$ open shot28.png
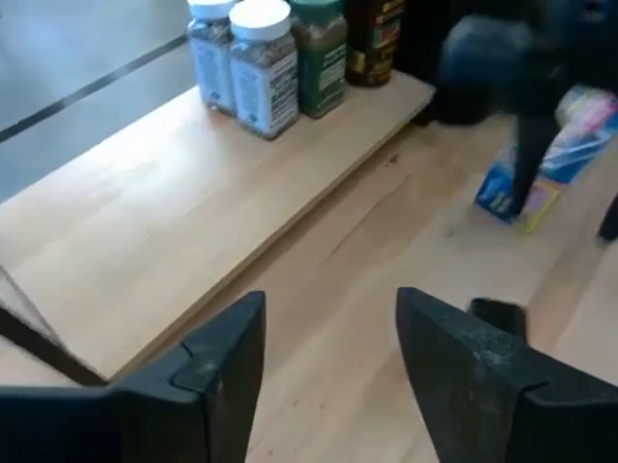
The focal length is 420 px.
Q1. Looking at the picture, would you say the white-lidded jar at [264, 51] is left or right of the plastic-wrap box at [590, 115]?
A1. left

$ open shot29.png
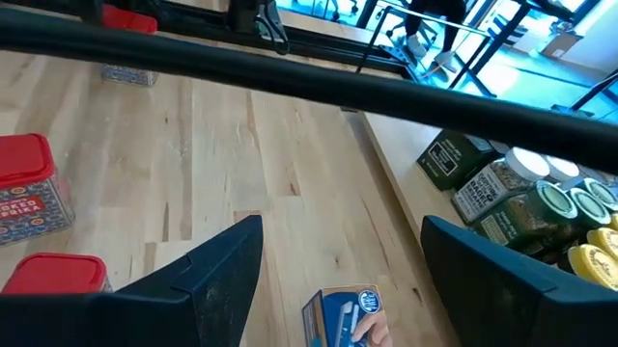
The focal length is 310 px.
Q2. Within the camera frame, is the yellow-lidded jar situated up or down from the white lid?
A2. down

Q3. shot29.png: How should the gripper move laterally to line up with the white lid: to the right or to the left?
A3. right

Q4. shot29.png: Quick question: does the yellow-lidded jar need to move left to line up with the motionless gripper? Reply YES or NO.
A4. YES

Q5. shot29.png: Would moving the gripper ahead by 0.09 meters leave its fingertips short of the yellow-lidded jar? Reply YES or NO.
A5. YES

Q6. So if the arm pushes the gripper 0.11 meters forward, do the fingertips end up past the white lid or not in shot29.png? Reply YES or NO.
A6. NO

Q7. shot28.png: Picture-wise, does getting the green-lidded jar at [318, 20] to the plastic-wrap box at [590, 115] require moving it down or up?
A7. down

